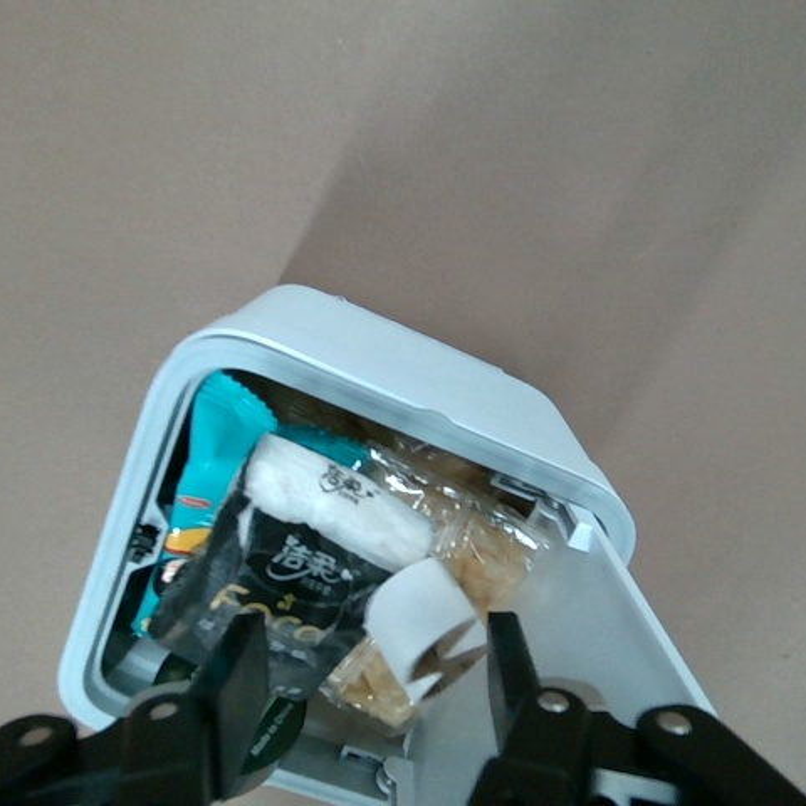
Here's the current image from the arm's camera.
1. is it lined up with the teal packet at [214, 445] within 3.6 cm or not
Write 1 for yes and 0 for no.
0
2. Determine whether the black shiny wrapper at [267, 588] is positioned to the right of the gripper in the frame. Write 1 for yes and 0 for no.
0
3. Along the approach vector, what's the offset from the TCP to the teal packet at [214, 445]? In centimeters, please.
Around 2.9 cm forward.
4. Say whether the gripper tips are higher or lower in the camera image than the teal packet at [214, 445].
The gripper tips are lower in the camera image.
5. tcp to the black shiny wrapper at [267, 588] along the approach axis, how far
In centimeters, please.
0.7 cm ahead.
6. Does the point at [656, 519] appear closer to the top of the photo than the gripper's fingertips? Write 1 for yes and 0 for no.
1.
